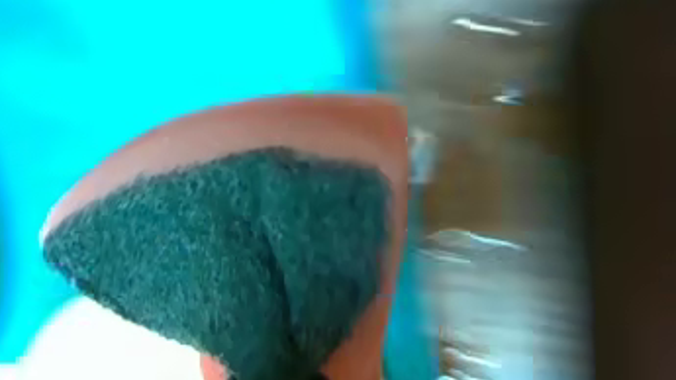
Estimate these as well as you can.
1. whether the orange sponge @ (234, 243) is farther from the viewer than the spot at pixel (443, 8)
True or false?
False
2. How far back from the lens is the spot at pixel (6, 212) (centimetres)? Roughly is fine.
27 cm
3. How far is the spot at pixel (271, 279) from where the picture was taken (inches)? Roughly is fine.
4 in
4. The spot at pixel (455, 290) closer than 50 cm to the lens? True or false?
True
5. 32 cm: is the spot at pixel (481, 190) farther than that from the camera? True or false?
False
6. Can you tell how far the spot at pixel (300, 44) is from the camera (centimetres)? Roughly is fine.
22 cm
